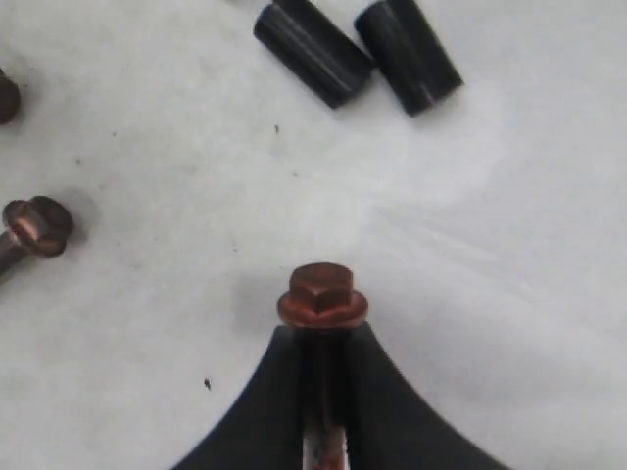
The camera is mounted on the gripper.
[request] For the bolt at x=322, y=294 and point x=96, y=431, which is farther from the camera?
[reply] point x=96, y=431
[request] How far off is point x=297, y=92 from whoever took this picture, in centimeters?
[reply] 18.2 cm
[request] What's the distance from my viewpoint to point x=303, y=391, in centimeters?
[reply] 9.6 cm
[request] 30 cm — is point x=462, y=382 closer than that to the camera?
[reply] yes
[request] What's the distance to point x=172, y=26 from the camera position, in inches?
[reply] 7.2 in
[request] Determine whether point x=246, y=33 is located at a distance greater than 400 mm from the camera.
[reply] no
